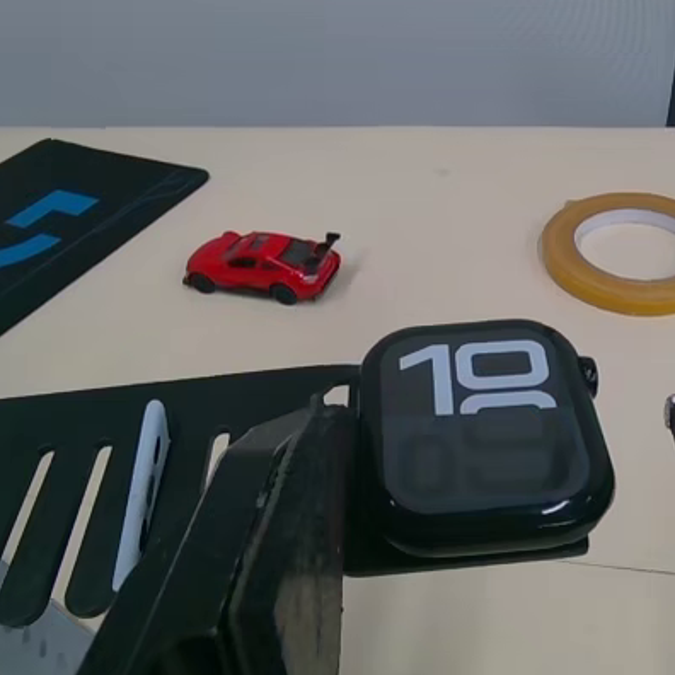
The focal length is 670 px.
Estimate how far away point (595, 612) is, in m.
0.26
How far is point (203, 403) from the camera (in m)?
0.12
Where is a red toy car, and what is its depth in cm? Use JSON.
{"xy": [290, 268], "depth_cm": 40.8}
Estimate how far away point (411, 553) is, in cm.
9.7
